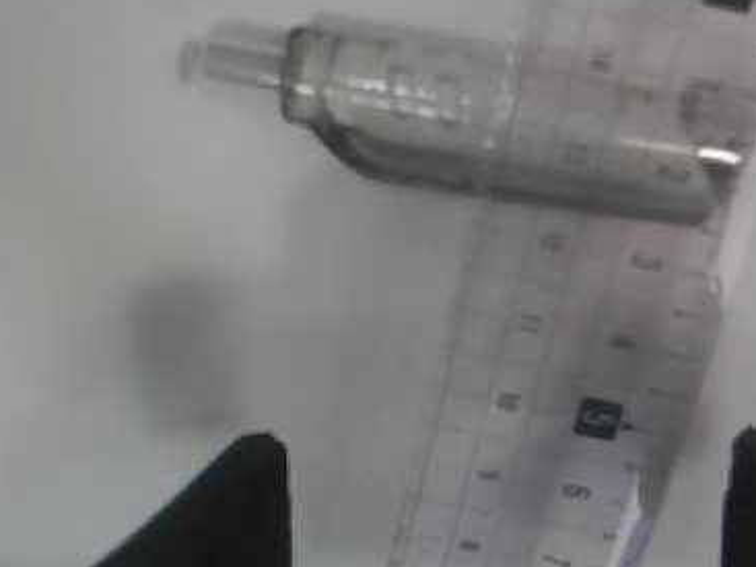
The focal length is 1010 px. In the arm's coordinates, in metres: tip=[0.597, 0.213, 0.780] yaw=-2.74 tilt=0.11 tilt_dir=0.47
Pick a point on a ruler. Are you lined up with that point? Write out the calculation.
Ruler: at (668, 34)
Going straight down, the gripper lands at: (513, 482)
Gap right in the picture ~ 0.015 m
Gap up in the picture ~ 0.056 m
Picture right, in the arm's axes = (cos(yaw), sin(yaw)) = (cos(-2.74), sin(-2.74)) = (-0.920, -0.391)
Picture up, in the arm's axes = (-sin(yaw), cos(yaw)) = (0.391, -0.920)
Move = gap right * picture right + gap up * picture up = 0.015 * (-0.920, -0.391) + 0.056 * (0.391, -0.920) = (0.008, -0.057) m
Target = tip + move = (0.597, 0.213) + (0.008, -0.057) = (0.605, 0.156) m
Length of the move = sqrt(0.008**2 + (-0.057)**2) = 0.058 m
Lined up (within 0.02 m)? 0.058 >= 0.02, so no
